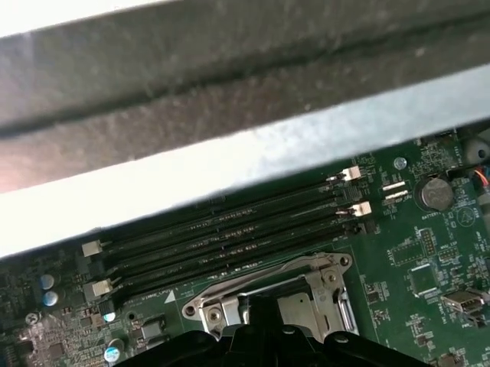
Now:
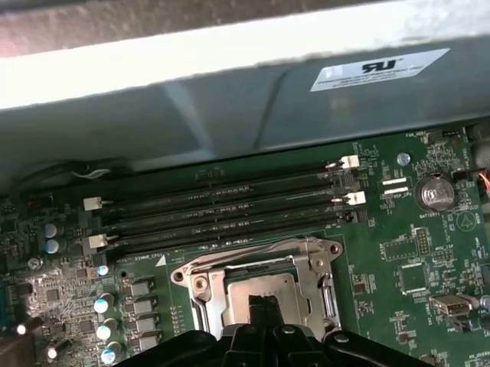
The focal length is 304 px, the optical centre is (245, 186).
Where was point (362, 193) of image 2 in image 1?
[367, 203]
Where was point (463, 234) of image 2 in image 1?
[465, 229]
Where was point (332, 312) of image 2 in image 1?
[351, 325]
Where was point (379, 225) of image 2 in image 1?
[384, 232]
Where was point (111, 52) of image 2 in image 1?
[185, 160]
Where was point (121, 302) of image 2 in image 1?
[132, 346]
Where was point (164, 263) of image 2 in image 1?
[173, 299]
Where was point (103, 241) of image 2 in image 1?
[108, 286]
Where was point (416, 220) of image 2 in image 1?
[419, 222]
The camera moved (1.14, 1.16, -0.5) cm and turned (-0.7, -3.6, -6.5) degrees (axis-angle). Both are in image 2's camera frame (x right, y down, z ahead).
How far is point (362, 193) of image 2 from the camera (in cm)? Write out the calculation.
Match in image 1: (367, 203)
Lens distortion: small
With the camera's turn undone = (367, 203) rotated by (0.7, 3.6, 6.5) degrees = (387, 215)
Shift in x = 387 - 362 = 25 px
Pixels from centre = 387 - 245 = 142 px
Depth = (focal length * move right - pixels from centre * move ahead) / shift = (304 * 1.14 - 142 * (-0.5)) / 25 = (346.56 - (-71)) / 25 = 417.56 / 25 = 16.7 cm
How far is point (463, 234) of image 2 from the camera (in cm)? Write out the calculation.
Match in image 1: (465, 229)
Lens distortion: small
With the camera's turn undone = (465, 229) rotated by (0.7, 3.6, 6.5) degrees = (488, 254)
Shift in x = 488 - 463 = 25 px
Pixels from centre = 488 - 245 = 243 px
Depth = (focal length * move right - pixels from centre * move ahead) / shift = (304 * 1.14 - 243 * (-0.5)) / 25 = (346.56 - (-121.5)) / 25 = 468.06 / 25 = 18.7 cm
